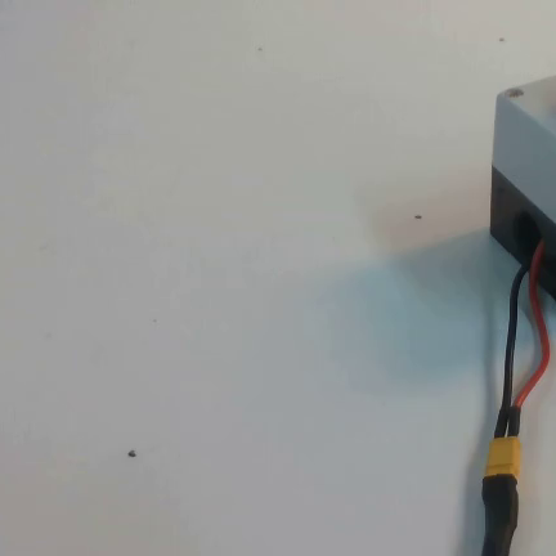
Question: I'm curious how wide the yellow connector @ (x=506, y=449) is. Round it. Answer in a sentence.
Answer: The yellow connector @ (x=506, y=449) is roughly 1 centimetre across.

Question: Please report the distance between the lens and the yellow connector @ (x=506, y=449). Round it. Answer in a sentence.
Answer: Relative to the camera, the yellow connector @ (x=506, y=449) sits at a depth of 26 centimetres.

